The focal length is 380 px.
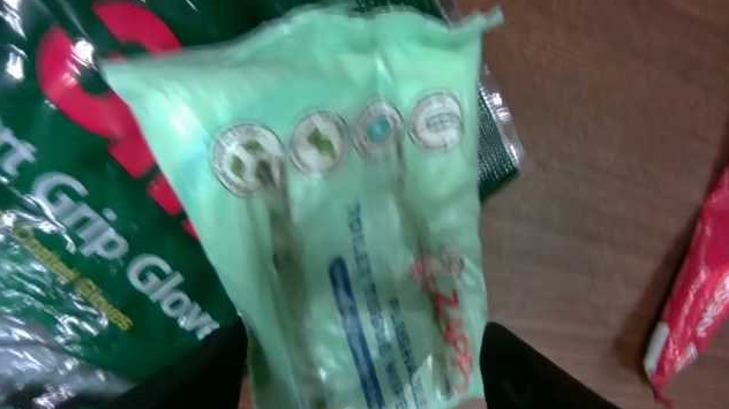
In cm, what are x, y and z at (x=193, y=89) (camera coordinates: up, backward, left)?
(2.4, -7.6, 3.5)

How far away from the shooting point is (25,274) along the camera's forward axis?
0.087m

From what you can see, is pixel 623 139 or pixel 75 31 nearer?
pixel 75 31

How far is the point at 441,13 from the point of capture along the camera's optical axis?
0.345ft

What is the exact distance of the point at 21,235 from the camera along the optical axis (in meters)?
0.085

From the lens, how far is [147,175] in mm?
89

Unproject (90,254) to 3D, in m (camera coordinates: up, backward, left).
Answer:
(-0.012, -0.090, 0.067)

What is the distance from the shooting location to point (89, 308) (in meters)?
0.093

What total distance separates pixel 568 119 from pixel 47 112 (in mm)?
144

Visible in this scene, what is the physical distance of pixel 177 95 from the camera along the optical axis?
7.6cm

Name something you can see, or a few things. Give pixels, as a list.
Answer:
- pale green soft tissue packet (357, 216)

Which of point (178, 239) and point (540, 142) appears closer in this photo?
point (178, 239)

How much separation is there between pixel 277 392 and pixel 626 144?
0.139 metres

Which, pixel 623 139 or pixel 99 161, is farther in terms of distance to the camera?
pixel 623 139

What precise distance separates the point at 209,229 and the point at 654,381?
0.636 ft

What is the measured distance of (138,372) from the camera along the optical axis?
0.329ft

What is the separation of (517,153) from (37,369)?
0.484 ft

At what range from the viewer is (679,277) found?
0.488ft
